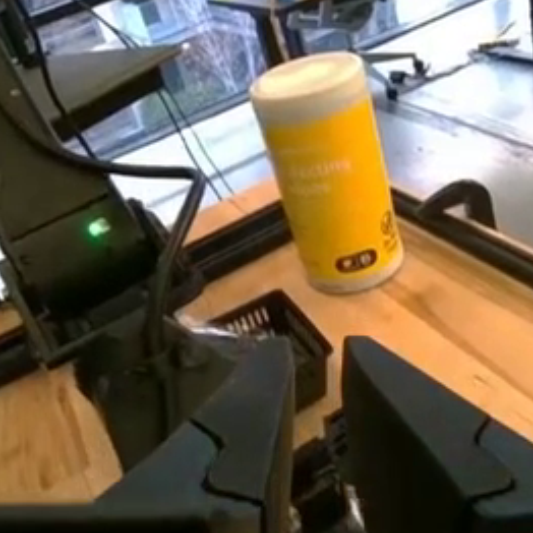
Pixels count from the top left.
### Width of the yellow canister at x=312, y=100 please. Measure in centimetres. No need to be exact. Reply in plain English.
The real-world width of the yellow canister at x=312, y=100 is close to 10 centimetres.

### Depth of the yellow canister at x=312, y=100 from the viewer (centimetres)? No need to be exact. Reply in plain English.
Looking through the camera, the yellow canister at x=312, y=100 is about 56 centimetres away.

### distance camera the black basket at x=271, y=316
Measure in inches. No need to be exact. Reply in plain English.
The estimated depth of the black basket at x=271, y=316 from the camera is 24 inches.

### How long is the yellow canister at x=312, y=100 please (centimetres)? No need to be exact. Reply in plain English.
Measured end to end, the yellow canister at x=312, y=100 is approximately 23 centimetres.

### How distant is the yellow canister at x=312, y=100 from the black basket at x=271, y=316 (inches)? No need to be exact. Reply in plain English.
The vector from the black basket at x=271, y=316 to the yellow canister at x=312, y=100 has a length of 8 inches.

